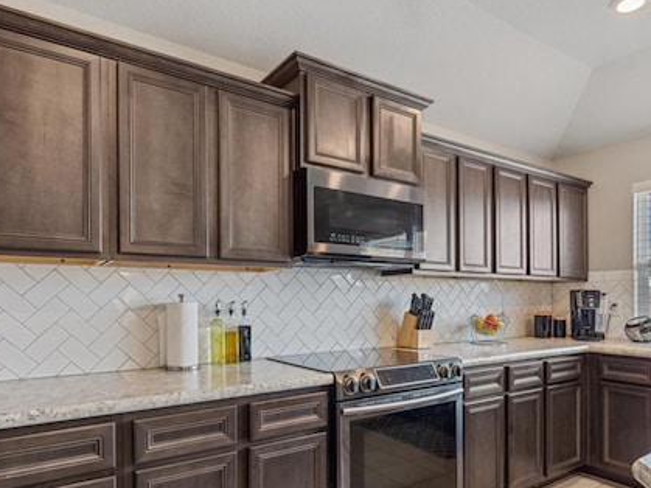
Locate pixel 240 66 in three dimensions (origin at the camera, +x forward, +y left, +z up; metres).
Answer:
(2.84, 0.48, 1.02)

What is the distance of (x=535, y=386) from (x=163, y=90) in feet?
9.07

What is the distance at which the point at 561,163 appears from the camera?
14.6 ft

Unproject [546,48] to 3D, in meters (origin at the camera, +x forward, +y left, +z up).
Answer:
(3.29, -1.54, 1.35)

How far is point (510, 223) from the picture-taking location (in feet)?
11.8

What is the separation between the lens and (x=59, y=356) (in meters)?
2.17

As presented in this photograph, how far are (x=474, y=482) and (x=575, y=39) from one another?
293 cm

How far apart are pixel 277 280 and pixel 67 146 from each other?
4.15 ft

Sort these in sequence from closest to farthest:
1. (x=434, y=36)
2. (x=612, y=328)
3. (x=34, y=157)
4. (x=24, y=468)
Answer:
1. (x=24, y=468)
2. (x=34, y=157)
3. (x=434, y=36)
4. (x=612, y=328)

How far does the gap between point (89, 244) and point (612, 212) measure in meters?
4.00

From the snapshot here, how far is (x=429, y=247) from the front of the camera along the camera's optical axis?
311cm

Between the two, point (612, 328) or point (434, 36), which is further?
point (612, 328)

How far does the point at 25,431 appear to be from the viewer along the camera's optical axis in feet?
5.02

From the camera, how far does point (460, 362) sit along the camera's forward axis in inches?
101

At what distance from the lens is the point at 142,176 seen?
213cm

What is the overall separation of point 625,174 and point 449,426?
286 cm

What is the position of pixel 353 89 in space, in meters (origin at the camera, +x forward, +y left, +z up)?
(2.66, -0.16, 0.84)

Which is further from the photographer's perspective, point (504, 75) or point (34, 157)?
point (504, 75)

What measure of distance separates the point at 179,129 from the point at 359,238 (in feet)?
3.39

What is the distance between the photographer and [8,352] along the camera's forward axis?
208cm

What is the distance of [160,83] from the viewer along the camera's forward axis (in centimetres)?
221

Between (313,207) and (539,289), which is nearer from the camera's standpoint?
(313,207)

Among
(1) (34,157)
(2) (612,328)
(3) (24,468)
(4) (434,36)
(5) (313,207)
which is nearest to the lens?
(3) (24,468)
